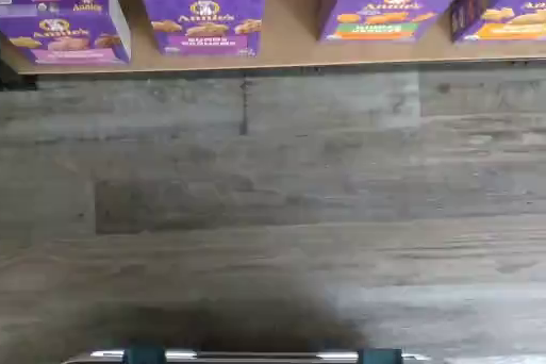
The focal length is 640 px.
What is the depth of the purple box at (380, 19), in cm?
81.0
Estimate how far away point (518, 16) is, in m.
0.812
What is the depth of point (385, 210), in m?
0.979
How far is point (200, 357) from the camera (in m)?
0.683
